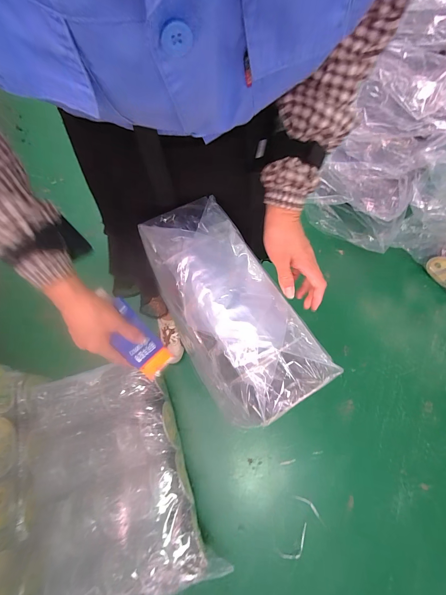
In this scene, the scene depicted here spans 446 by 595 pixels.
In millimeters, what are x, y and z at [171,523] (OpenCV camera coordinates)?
(-139, 622, 709)

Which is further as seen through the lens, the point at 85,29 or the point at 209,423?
the point at 209,423

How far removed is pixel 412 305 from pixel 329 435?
25.62 inches

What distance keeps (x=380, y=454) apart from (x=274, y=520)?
42.7 centimetres

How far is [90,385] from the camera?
2.828 feet

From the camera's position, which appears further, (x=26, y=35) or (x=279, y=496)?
(x=279, y=496)

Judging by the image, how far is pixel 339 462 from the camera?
0.89 meters

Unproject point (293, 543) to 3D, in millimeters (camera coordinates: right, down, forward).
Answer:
(225, 782, 803)

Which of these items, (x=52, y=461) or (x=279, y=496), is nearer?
(x=52, y=461)

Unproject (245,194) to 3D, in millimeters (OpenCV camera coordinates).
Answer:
(43, -191, 529)

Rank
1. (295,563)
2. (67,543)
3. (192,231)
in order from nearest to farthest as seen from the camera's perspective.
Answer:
(192,231) → (67,543) → (295,563)

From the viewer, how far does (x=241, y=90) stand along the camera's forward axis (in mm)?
224

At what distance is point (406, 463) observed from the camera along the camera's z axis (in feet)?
2.88

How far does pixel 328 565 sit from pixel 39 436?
961 mm

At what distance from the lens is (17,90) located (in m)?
0.21

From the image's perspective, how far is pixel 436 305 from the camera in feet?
3.61

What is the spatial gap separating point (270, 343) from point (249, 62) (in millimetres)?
314

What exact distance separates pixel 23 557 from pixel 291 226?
3.363 ft

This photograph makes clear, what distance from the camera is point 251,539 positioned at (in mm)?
816

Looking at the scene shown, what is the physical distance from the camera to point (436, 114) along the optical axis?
34.40 inches

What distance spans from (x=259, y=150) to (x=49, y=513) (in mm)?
1027

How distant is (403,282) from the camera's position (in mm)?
1172

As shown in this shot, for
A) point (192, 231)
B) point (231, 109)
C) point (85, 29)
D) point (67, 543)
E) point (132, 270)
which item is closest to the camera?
point (85, 29)
